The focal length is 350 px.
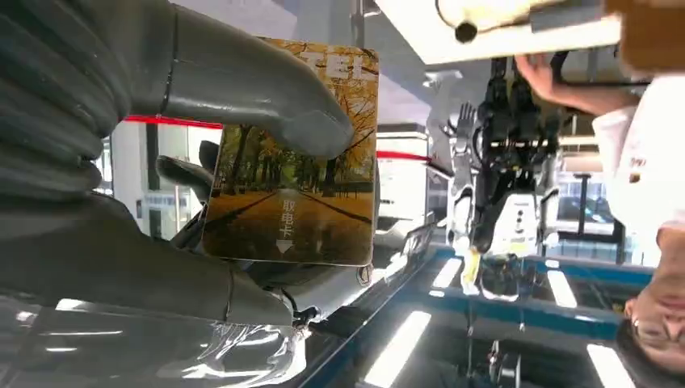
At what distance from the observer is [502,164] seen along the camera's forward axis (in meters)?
2.036

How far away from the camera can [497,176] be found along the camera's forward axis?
205.4 centimetres

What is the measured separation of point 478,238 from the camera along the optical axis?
6.709 feet

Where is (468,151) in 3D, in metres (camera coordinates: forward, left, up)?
(2.044, -0.732, 0.263)

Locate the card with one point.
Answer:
[295,158]

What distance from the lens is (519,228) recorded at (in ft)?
6.473

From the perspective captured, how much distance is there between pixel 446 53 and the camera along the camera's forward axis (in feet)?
1.708

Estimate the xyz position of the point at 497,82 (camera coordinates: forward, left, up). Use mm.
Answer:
(2079, -927, 679)

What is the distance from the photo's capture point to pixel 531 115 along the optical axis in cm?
205.4

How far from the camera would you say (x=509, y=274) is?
2.084 meters

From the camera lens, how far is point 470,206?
2021 millimetres
